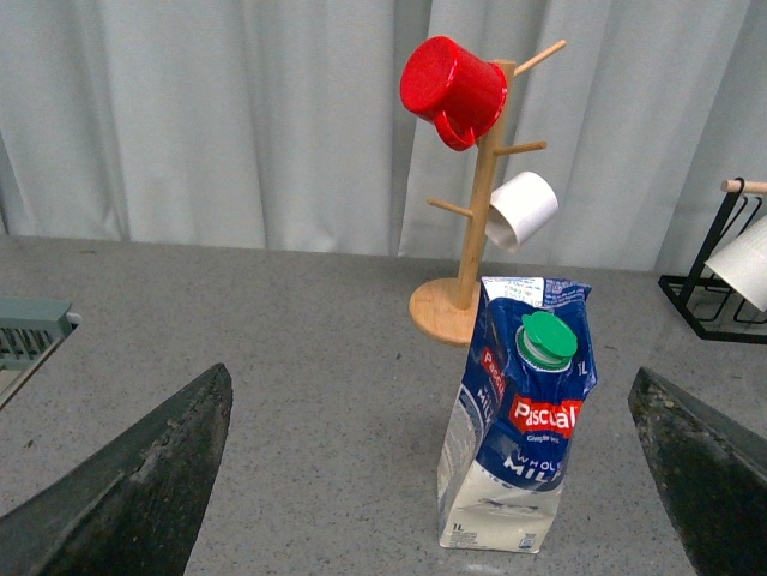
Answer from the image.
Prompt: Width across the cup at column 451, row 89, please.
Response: ~9.1 centimetres

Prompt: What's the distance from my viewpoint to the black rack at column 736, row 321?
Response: ~60.8 centimetres

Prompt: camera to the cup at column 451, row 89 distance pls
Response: ~38.4 centimetres

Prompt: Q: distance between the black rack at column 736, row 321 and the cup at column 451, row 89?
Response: ~49.8 centimetres

